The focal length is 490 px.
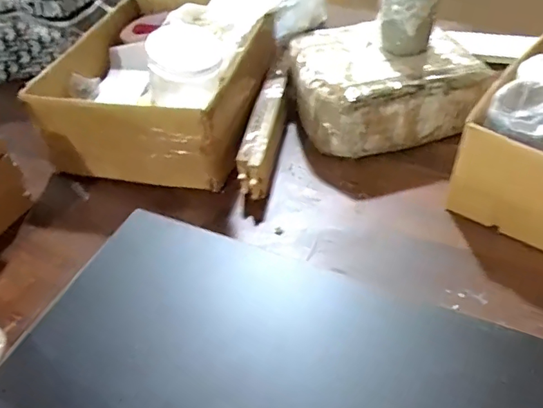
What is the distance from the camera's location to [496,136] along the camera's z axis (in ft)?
1.595

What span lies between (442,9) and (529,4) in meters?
0.225

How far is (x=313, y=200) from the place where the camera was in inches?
23.96

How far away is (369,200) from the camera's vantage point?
60.7cm

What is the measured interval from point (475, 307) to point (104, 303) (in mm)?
359

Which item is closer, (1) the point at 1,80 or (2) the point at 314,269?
(2) the point at 314,269

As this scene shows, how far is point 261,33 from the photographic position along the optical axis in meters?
0.677

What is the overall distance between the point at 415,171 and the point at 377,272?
153 mm

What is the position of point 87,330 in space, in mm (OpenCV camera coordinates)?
(-162, 112, 427)

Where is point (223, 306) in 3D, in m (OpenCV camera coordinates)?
(-0.051, 0.107, 0.510)

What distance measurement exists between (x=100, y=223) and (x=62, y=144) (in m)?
0.110

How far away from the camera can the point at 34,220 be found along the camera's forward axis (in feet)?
2.008

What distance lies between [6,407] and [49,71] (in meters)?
0.419

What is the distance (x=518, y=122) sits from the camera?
481mm

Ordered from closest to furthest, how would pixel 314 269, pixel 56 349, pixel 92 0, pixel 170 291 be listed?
pixel 56 349 < pixel 170 291 < pixel 314 269 < pixel 92 0

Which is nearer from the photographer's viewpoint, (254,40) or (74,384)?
(74,384)

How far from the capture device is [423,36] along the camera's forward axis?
622 mm

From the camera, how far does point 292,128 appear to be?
712 millimetres

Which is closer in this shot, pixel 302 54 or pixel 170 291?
pixel 170 291

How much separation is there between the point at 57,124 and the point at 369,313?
420mm

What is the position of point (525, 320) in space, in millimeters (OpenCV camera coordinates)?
(245, 112, 468)

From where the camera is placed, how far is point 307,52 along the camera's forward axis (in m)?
0.666

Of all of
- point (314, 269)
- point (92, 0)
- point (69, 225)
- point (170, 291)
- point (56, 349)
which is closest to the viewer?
point (56, 349)
